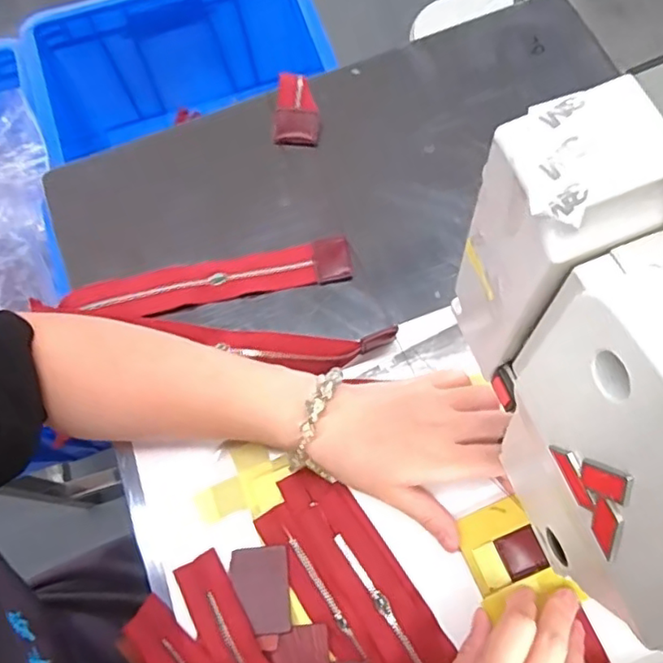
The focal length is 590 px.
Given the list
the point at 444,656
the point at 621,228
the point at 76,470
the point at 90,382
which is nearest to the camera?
the point at 621,228

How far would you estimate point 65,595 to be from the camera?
1.664 feet

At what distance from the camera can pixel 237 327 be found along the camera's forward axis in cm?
43.3

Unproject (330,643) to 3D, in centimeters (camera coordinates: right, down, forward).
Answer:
(-0.1, 18.8, 34.4)

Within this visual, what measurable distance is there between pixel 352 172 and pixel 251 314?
13.8 cm

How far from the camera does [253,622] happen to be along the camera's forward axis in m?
0.35

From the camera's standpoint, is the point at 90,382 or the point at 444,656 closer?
the point at 444,656

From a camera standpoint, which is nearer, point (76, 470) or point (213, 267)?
point (213, 267)

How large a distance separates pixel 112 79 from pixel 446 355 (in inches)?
29.11

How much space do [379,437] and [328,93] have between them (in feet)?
1.01

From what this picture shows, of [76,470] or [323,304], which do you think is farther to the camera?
[76,470]

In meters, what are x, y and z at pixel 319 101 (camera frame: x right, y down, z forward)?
(-0.009, -0.187, 0.502)

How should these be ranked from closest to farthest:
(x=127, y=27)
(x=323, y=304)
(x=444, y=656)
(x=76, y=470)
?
(x=444, y=656) → (x=323, y=304) → (x=127, y=27) → (x=76, y=470)

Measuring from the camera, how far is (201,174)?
1.597ft

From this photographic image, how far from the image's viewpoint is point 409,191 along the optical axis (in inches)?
17.99

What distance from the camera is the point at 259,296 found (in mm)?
440

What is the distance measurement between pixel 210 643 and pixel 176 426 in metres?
0.13

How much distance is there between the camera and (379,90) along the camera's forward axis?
0.49 m

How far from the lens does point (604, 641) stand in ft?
1.10

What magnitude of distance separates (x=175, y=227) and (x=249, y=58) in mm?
557

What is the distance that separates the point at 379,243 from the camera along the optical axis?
446 mm

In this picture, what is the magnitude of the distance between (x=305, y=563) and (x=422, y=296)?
0.651 ft

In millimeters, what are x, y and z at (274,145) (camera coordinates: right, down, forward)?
(-45, -147, 487)
